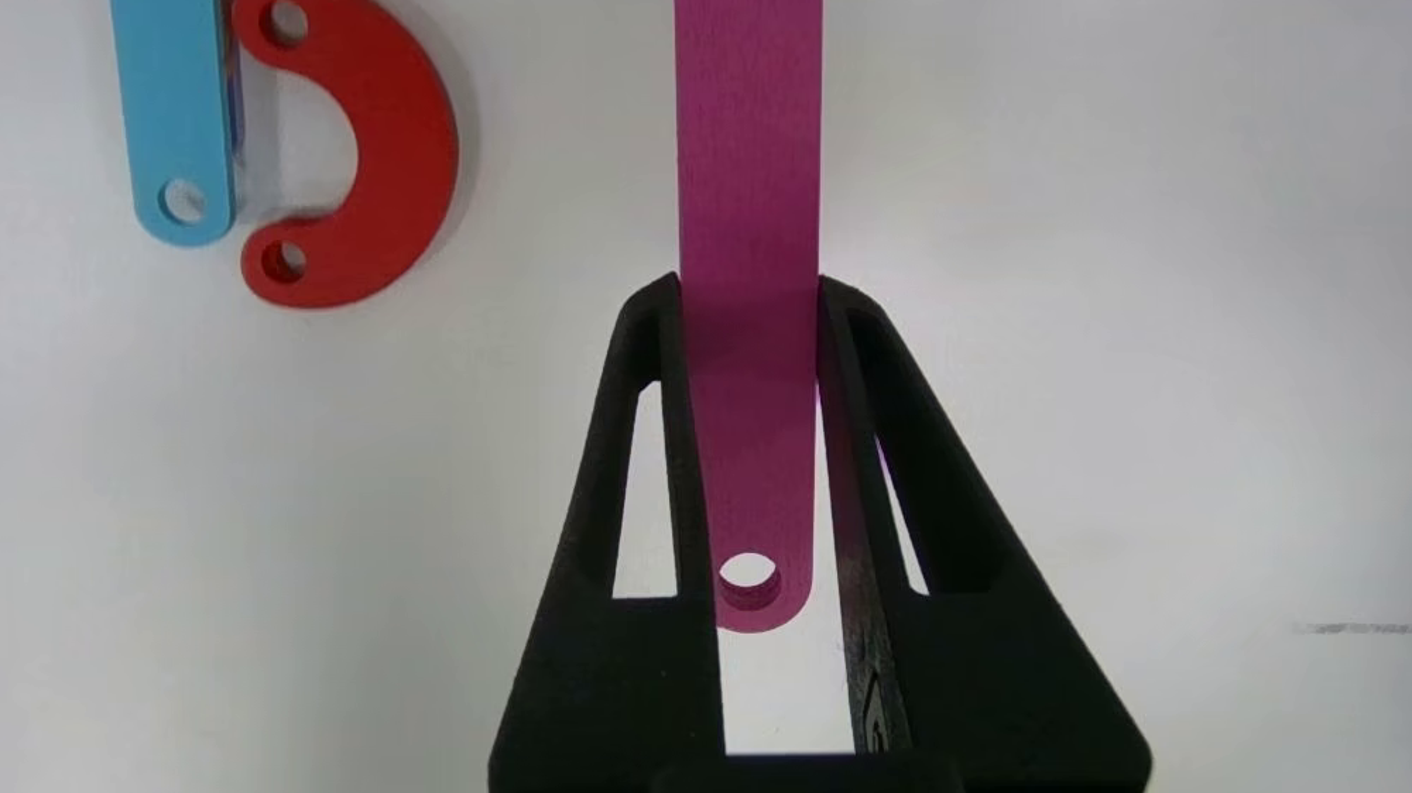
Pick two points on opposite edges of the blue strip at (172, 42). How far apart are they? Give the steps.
Actual size ≈ 2.2 cm
Edge pixels: (114, 49), (228, 37)
Apparent size = √((228 - 114)² + (49 - 37)²) = 115 px
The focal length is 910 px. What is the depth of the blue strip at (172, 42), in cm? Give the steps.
Depth = focal length · actual size / apparent size = 910 · 2.2 / 115 = 17.4 cm
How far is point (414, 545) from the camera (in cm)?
23.5
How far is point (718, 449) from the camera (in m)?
0.127
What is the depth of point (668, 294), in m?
0.120
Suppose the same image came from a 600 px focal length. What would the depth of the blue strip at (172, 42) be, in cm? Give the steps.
Depth = focal length · actual size / apparent size = 600 · 2.2 / 115 = 11.5 cm
